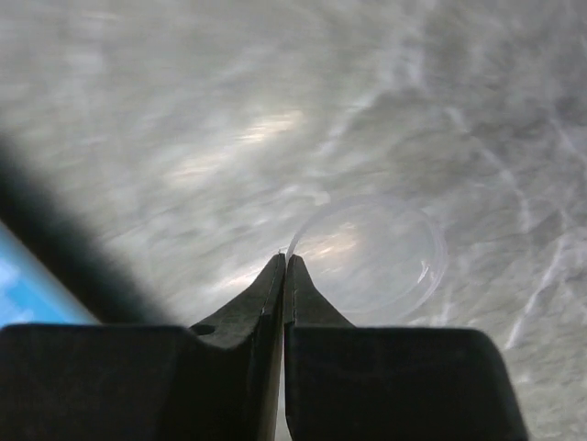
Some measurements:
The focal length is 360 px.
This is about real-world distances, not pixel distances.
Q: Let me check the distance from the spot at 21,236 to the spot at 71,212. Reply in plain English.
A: Around 2.8 in, point to point.
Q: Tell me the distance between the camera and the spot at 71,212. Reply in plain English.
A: 11.6 in or so.
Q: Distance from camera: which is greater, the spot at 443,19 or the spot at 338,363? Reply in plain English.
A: The spot at 443,19 is the farther one.
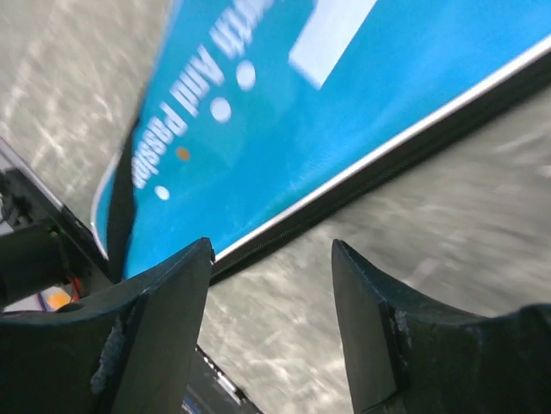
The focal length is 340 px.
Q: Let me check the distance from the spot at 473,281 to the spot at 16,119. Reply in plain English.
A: Around 16.3 in, point to point.
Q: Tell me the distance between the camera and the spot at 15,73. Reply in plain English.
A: 12.3 in or so.
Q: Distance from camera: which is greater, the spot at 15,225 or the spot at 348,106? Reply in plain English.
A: The spot at 15,225 is the farther one.
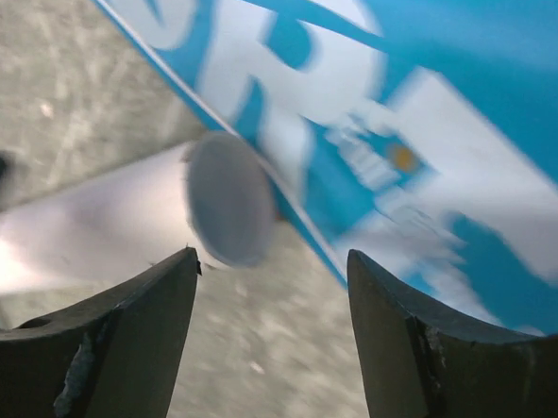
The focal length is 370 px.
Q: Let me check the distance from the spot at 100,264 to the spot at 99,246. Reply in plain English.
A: Around 0.6 in, point to point.
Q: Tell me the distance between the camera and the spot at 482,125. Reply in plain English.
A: 4.9 in or so.
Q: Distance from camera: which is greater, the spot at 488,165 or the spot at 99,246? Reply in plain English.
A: The spot at 99,246 is the farther one.
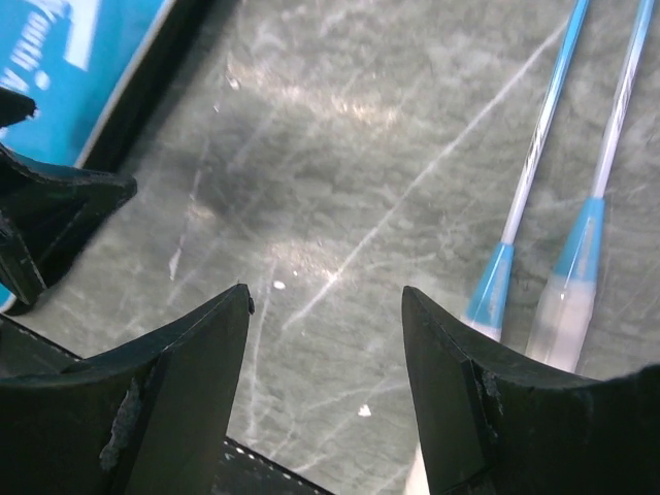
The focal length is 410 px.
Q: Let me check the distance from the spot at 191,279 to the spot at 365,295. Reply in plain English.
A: Around 5.3 in, point to point.
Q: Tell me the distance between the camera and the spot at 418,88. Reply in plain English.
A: 9.7 in or so.
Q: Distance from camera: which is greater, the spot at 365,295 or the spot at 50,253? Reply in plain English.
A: The spot at 365,295 is the farther one.
